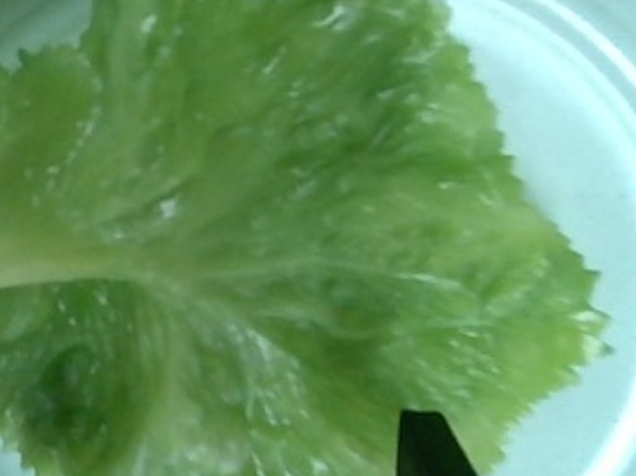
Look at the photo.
Q: Compared with the spot at pixel [542, 167], is the spot at pixel [457, 459] closer to the camera? Yes or no?
A: Yes
Q: Compared with the spot at pixel [122, 167], is the spot at pixel [25, 391] closer to the camera? Yes or no?
A: No
Q: Determine whether the spot at pixel [448, 1] is located at a distance greater than 270mm from the camera. Yes or no?
A: No
Q: In this picture, how far from the camera is the spot at pixel [353, 68]?
A: 143mm
Q: Please estimate how far the spot at pixel [185, 99] lies from the spot at pixel [353, 68].
A: 29mm
Q: Does the spot at pixel [185, 99] lie beyond 61mm of the camera? Yes or no?
A: Yes
